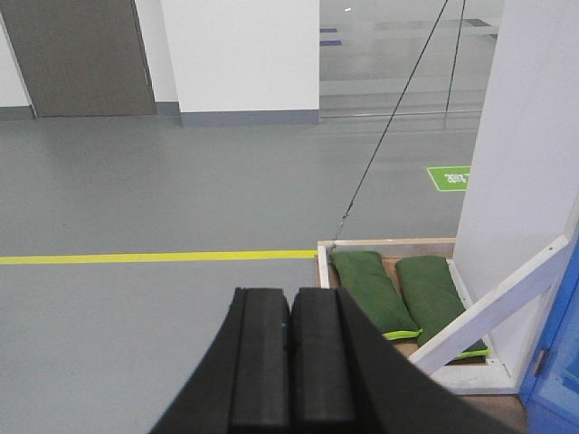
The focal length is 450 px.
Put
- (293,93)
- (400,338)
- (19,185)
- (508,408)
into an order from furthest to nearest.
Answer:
(293,93) > (19,185) > (400,338) > (508,408)

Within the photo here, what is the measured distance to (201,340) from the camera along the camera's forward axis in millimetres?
1511

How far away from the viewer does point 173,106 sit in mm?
3235

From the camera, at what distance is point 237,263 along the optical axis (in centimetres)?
184.2

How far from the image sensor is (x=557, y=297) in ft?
3.482

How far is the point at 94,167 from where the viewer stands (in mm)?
2643

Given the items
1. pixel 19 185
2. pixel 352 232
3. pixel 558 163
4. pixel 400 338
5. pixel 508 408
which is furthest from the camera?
pixel 19 185

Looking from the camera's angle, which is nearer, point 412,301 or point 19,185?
point 412,301

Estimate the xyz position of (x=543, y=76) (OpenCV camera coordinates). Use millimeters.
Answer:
(606, -301, 1064)

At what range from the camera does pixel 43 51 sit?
309.0cm

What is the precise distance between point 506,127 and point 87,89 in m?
2.912

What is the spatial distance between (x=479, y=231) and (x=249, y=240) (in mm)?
953

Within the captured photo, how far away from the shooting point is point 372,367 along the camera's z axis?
0.274 feet

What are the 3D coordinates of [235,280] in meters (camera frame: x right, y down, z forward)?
(-0.206, 0.307, 1.745)

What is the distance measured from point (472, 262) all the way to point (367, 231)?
559 mm

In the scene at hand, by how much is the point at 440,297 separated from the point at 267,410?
1.534 meters

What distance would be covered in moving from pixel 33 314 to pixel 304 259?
1.039 meters

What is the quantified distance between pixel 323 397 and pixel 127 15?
3317 millimetres

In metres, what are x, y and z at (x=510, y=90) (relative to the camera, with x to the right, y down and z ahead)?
(0.608, -0.306, 1.225)

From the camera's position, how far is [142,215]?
2185 mm

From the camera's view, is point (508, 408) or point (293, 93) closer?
point (508, 408)

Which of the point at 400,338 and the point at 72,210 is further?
the point at 72,210

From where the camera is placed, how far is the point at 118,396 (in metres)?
1.345
